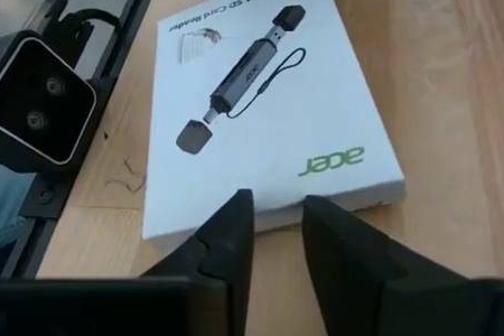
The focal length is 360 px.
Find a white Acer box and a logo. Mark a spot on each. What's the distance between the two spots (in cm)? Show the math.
White Acer box: at (266, 126), depth ≈ 12.7 cm
Logo: at (333, 161), depth ≈ 11.1 cm
Gap in the image plane ≈ 2.3 cm
Depth gap = 12.7 - 11.1 = 1.6 cm
Total distance = √(gap in the image plane² + depth gap²) = √(2.3² + 1.6²) = 2.8 cm
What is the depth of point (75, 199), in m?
0.165
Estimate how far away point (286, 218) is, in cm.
11.3
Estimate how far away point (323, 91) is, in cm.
12.7
